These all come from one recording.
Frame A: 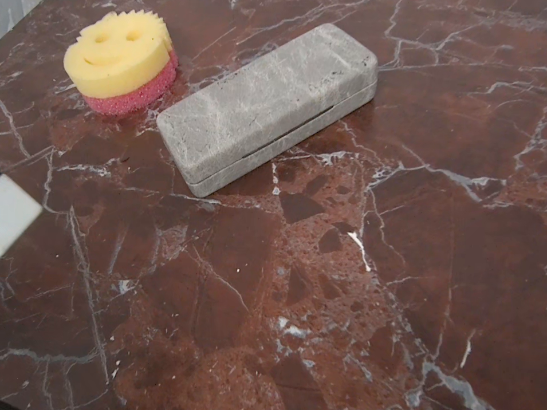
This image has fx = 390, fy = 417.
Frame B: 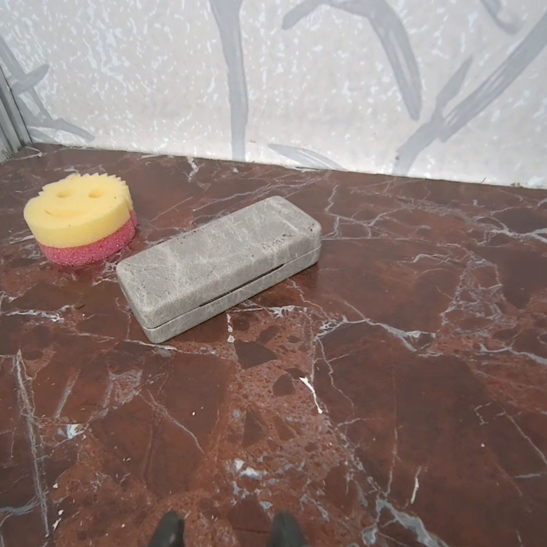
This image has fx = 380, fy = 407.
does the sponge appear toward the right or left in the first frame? Left.
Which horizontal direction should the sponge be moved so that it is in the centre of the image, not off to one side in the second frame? Right.
